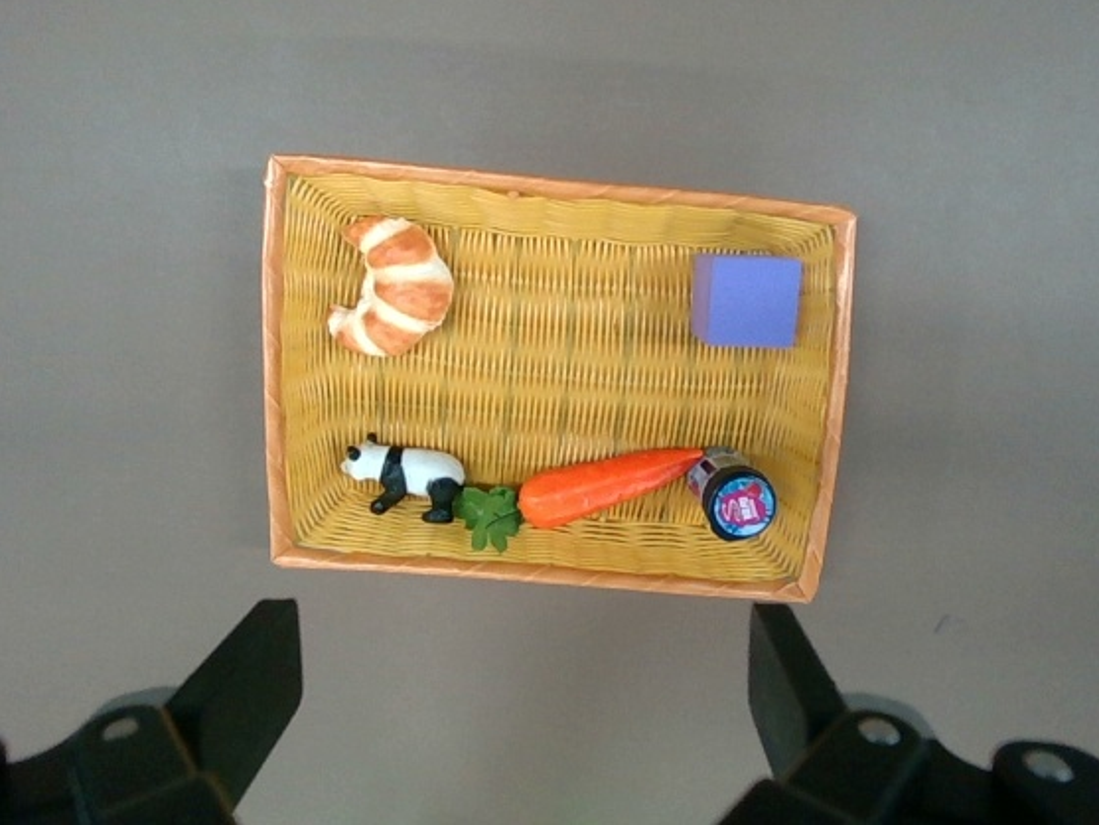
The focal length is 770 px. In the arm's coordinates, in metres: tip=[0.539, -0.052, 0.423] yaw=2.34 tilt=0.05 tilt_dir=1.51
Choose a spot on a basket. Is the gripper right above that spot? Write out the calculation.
Basket: at (563, 360)
Spot straight below the gripper: (540, 372)
Error right in the picture ≈ 0.017 m
Error up in the picture ≈ 0.009 m
Picture right, in the arm's axes = (cos(yaw), sin(yaw)) = (cos(2.34), sin(2.34)) = (-0.696, 0.718)
Picture up, in the arm's axes = (-sin(yaw), cos(yaw)) = (-0.718, -0.696)
Move = error right * picture right + error up * picture up = 0.017 * (-0.696, 0.718) + 0.009 * (-0.718, -0.696) = (-0.018, 0.006) m
Goal = tip + move = (0.539, -0.052) + (-0.018, 0.006) = (0.521, -0.046) m
Length of the move = sqrt((-0.018)^2 + 0.006^2) = 0.019 m
Lined up (within 0.02 m)? 0.019 < 0.02, so yes
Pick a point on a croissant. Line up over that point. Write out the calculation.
Croissant: at (405, 293)
Spot straight below the gripper: (540, 372)
Error right in the picture ≈ -0.090 m
Error up in the picture ≈ 0.064 m
Picture right, in the arm's axes = (cos(yaw), sin(yaw)) = (cos(2.34), sin(2.34)) = (-0.696, 0.718)
Picture up, in the arm's axes = (-sin(yaw), cos(yaw)) = (-0.718, -0.696)
Move = error right * picture right + error up * picture up = -0.090 * (-0.696, 0.718) + 0.064 * (-0.718, -0.696) = (0.017, -0.109) m
Goal = tip + move = (0.539, -0.052) + (0.017, -0.109) = (0.556, -0.161) m
Length of the move = sqrt(0.017^2 + (-0.109)^2) = 0.110 m
Already lined up (within 0.02 m)? 0.110 >= 0.02, so no
